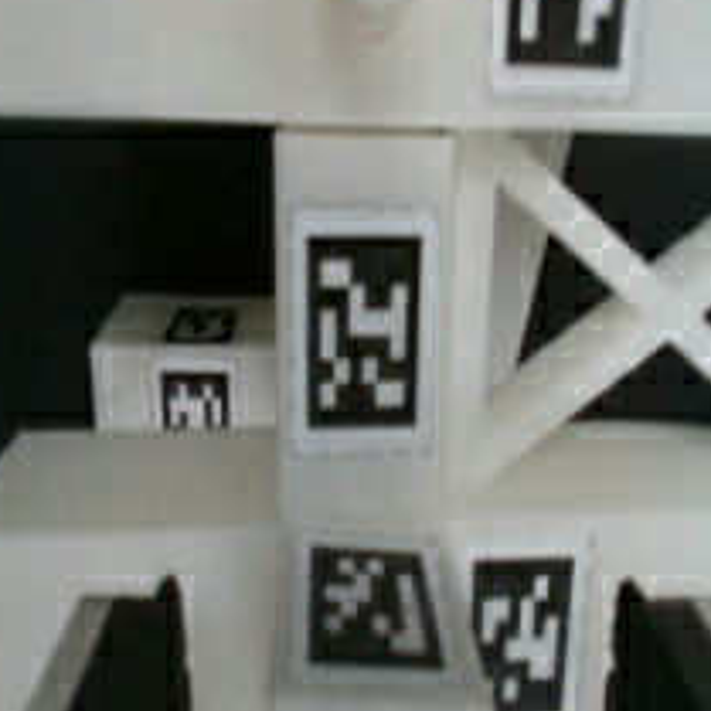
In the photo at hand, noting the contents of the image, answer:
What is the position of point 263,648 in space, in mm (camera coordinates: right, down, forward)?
(-16, 29, 97)

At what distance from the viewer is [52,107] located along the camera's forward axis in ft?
0.27

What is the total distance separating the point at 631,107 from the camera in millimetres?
86

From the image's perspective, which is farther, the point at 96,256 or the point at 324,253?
the point at 96,256

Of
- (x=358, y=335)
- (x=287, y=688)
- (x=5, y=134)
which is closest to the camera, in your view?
(x=287, y=688)

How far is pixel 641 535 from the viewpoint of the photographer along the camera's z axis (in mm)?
97

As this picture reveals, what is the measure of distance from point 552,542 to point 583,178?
118 millimetres

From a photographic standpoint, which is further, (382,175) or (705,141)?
(705,141)

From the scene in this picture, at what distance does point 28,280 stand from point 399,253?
0.503 ft

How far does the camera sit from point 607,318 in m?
0.10

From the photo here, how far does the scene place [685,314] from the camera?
98mm

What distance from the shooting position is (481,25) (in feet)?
0.27

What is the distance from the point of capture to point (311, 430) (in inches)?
3.59

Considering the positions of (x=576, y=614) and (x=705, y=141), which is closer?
(x=576, y=614)

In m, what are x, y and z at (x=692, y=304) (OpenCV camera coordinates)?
(0.062, -0.005, 0.098)

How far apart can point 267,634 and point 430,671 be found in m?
0.04

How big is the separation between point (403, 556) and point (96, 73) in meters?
0.06

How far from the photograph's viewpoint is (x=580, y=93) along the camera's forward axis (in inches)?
3.34

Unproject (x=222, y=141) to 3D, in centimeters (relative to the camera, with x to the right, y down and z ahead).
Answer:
(-4.4, -4.0, 18.1)

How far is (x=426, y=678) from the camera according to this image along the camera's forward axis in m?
0.07

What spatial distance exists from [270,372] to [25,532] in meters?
0.08

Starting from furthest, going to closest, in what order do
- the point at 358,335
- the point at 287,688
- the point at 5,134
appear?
the point at 5,134, the point at 358,335, the point at 287,688

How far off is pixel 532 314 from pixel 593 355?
0.10 metres
